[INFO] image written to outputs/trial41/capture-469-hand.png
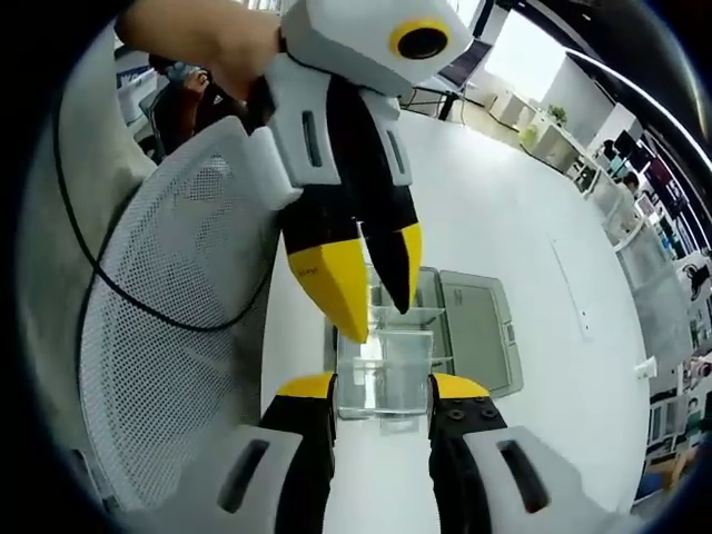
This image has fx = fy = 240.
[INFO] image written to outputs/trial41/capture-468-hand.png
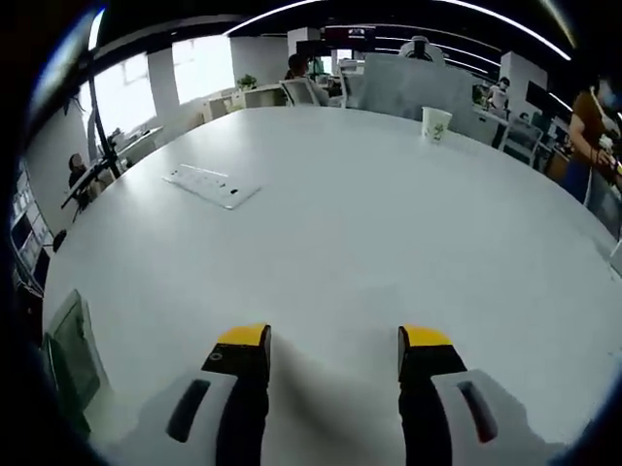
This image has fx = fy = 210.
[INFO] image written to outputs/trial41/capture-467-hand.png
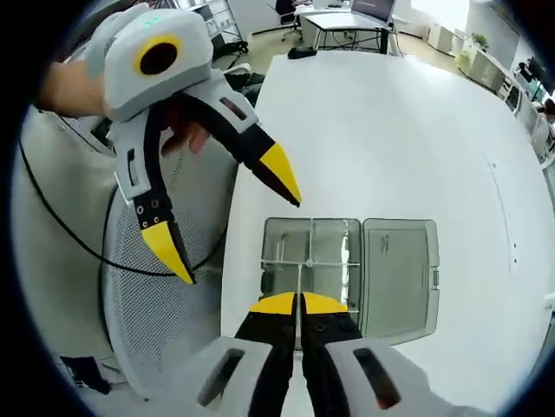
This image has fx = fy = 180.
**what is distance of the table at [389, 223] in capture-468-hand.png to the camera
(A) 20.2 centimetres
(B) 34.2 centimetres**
A

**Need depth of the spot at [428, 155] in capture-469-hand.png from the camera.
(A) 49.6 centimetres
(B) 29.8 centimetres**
A

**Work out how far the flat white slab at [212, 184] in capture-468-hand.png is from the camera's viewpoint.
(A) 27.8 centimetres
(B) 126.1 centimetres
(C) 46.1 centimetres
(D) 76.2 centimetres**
A

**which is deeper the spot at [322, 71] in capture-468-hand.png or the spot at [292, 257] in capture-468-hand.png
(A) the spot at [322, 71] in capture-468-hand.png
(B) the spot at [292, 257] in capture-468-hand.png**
A

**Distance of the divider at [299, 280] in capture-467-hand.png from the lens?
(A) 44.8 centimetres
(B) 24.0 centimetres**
B

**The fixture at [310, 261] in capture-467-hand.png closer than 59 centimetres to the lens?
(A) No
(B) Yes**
B

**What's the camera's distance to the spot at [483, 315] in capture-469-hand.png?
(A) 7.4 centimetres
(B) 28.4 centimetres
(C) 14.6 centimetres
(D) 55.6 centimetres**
B

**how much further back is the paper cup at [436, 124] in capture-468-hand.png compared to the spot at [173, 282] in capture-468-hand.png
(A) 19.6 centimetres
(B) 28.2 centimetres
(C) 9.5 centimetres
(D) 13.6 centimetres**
A

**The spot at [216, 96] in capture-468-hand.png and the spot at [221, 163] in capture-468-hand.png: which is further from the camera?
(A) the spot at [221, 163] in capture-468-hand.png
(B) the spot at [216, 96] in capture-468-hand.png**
B

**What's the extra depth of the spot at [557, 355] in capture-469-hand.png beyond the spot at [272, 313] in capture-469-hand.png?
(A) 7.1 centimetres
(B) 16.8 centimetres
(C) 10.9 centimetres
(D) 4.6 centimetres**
D

